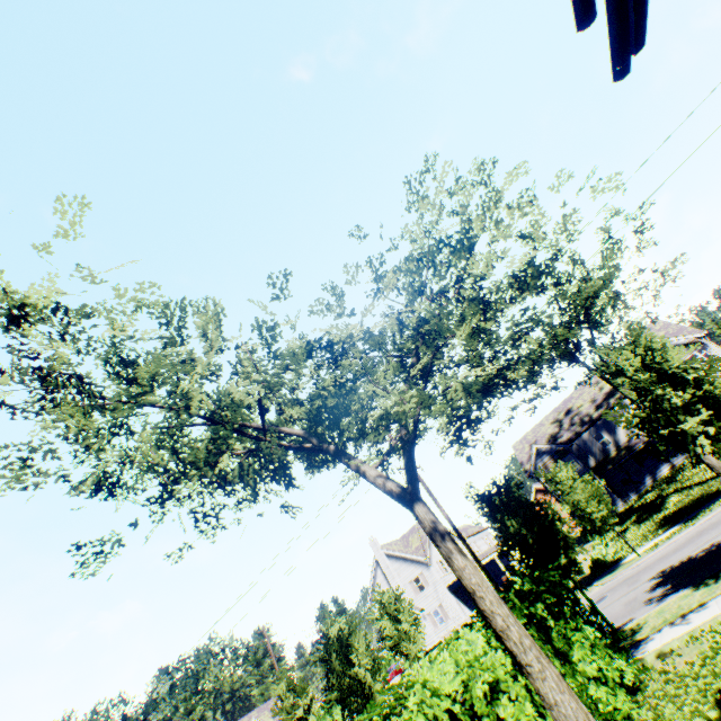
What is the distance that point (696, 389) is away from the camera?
11.3 m

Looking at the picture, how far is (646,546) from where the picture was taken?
832 inches

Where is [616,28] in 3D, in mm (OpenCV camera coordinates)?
(3285, -4253, 4621)

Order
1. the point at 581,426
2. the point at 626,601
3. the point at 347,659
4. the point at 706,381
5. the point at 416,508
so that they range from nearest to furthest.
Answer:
the point at 416,508
the point at 706,381
the point at 626,601
the point at 347,659
the point at 581,426

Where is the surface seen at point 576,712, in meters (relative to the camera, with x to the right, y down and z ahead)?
(3.39, 5.54, 5.67)

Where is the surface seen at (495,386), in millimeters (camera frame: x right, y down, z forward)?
(3358, 660, 8992)

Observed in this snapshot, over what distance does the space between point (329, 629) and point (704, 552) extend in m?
17.0

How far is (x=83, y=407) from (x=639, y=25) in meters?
11.5

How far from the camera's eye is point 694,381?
36.9 ft

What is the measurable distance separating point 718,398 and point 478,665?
10.3 metres

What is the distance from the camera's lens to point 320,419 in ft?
37.0

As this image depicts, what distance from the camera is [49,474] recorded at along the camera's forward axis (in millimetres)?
10703

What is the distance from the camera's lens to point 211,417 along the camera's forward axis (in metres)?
9.01

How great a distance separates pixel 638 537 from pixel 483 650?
25.3 meters

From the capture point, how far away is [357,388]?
41.4 feet

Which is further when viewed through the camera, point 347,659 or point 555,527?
point 347,659

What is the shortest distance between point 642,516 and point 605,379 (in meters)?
10.2

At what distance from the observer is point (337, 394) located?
42.0ft

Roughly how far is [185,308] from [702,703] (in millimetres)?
12157

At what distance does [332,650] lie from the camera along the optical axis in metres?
18.1

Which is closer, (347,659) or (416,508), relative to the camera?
(416,508)

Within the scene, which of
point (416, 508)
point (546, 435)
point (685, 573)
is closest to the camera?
point (416, 508)
